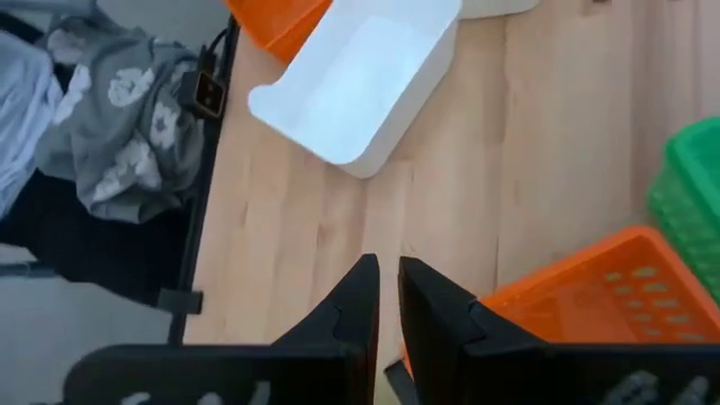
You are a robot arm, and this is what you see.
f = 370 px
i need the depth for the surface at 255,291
0.406 metres
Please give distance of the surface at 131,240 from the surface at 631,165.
0.807 metres
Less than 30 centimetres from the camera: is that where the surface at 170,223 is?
No
